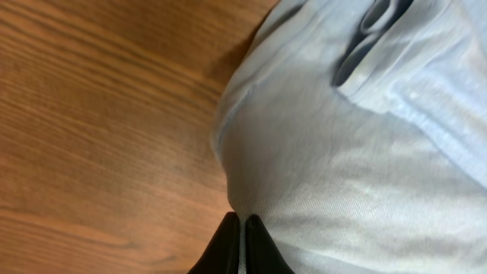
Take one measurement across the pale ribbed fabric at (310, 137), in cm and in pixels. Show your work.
True size ≈ 15.2 cm
Opposite edges: (212, 137), (431, 137)
Apparent size = 431 − 212 = 219 px
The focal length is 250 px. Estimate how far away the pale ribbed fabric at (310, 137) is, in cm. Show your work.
Distance from the camera = focal length × true size / apparent size = 250 × 15.2 / 219 = 17.4 cm
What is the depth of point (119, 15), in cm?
14.5
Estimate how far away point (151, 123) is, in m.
0.17
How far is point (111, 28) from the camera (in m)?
0.15
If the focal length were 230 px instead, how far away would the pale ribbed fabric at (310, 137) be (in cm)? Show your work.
Distance from the camera = focal length × true size / apparent size = 230 × 15.2 / 219 = 16.0 cm
